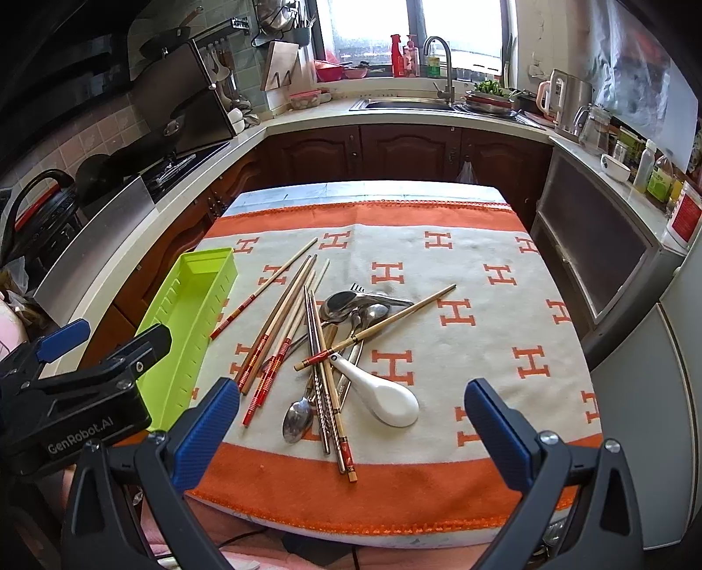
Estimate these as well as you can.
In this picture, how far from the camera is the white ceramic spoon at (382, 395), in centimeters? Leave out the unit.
25.1

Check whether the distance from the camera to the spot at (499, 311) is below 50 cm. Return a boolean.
True

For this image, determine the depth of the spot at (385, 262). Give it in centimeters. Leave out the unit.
40.1

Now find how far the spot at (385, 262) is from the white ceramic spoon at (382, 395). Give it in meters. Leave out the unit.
0.214

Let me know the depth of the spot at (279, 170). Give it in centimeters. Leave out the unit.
96.0

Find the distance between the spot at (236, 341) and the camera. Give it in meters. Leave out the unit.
0.333

